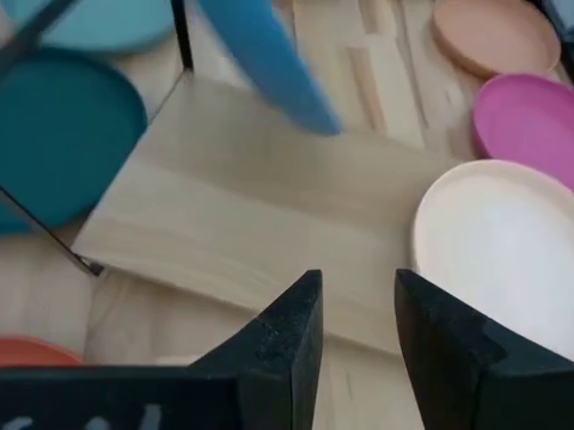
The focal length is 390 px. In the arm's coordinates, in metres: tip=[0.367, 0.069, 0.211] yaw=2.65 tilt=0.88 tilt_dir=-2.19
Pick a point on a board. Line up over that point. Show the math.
Board: at (269, 227)
Going straight down, the gripper lands at: (294, 377)
Offset right in the picture: about -0.028 m
Offset up in the picture: about 0.106 m
Picture right, in the arm's axes = (cos(yaw), sin(yaw)) = (cos(2.65), sin(2.65)) = (-0.882, 0.472)
Picture up, in the arm's axes = (-sin(yaw), cos(yaw)) = (-0.472, -0.882)
Move = offset right * picture right + offset up * picture up = -0.028 * (-0.882, 0.472) + 0.106 * (-0.472, -0.882) = (-0.025, -0.107) m
New position = tip + move = (0.367, 0.069) + (-0.025, -0.107) = (0.342, -0.038) m
Length of the move = sqrt((-0.025)^2 + (-0.107)^2) = 0.110 m
Lined up before the move (within 0.02 m)? 0.110 >= 0.02, so no
